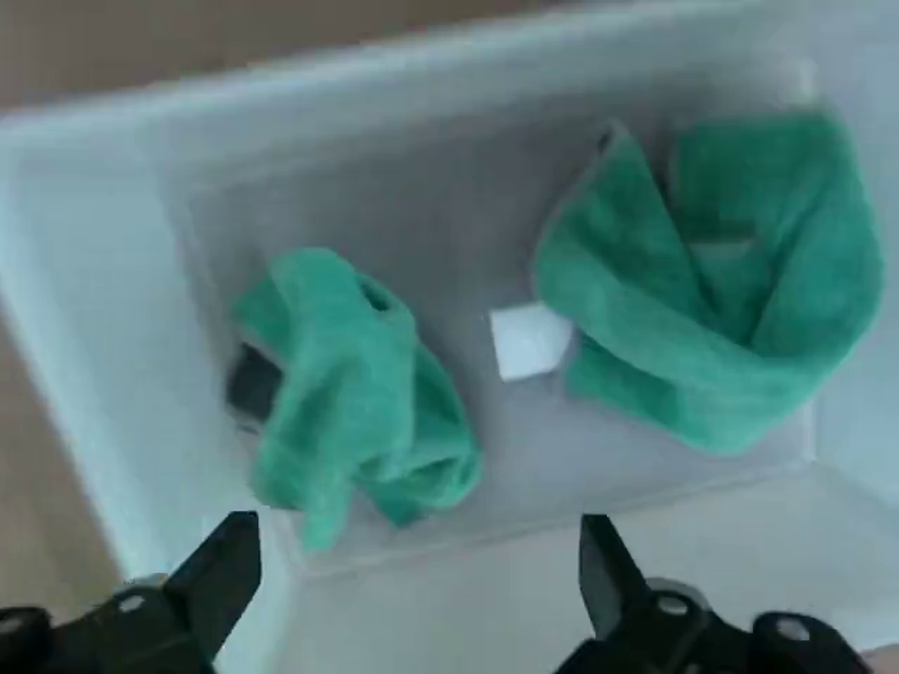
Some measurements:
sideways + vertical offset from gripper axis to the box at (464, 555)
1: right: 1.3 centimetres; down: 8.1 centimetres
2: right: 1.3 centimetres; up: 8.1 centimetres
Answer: 1
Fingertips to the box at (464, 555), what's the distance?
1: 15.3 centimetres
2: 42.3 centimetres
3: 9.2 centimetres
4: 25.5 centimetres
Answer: 1
